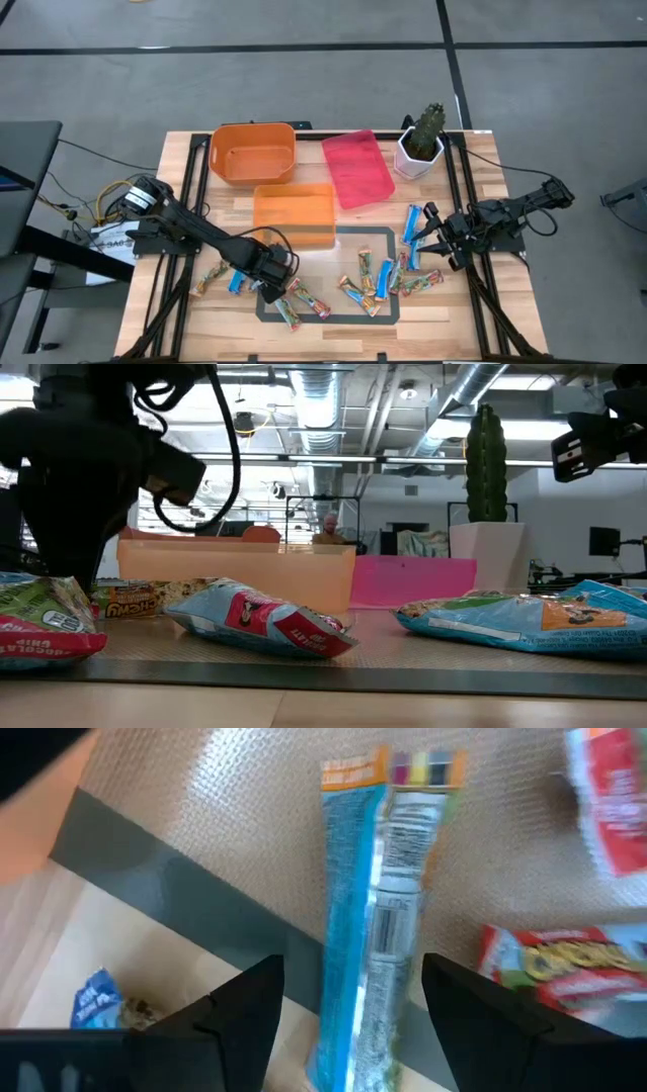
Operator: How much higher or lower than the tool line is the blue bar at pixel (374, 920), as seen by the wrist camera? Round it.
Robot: 2 cm up
